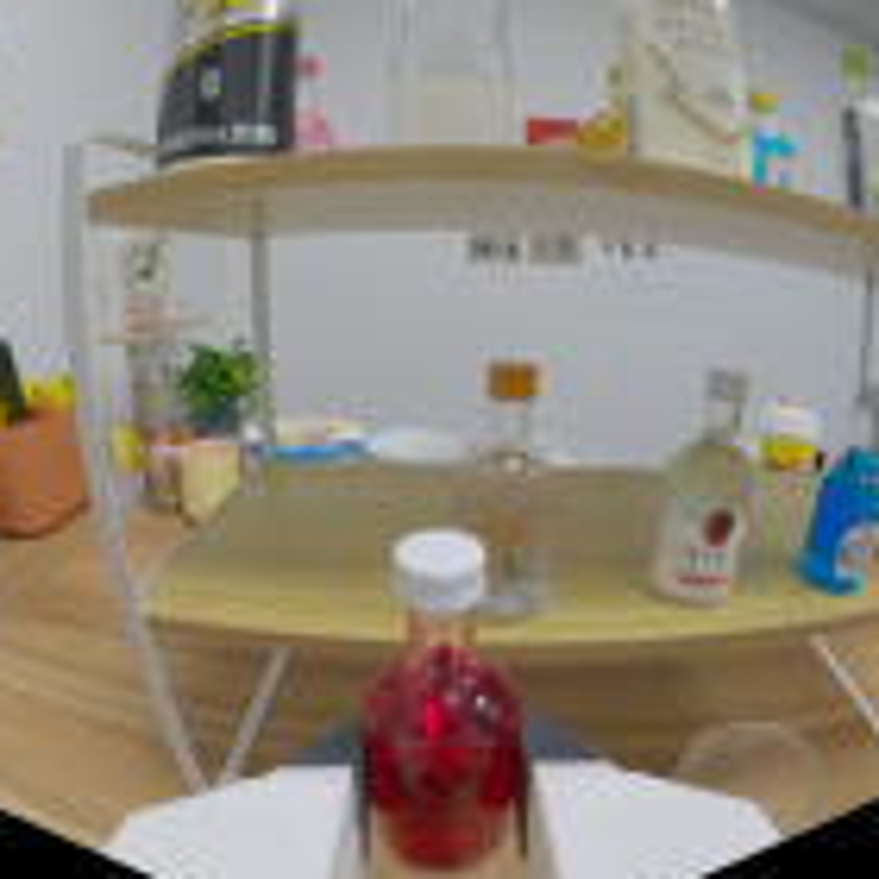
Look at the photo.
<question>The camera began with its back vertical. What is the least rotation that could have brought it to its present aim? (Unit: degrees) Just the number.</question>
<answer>17</answer>
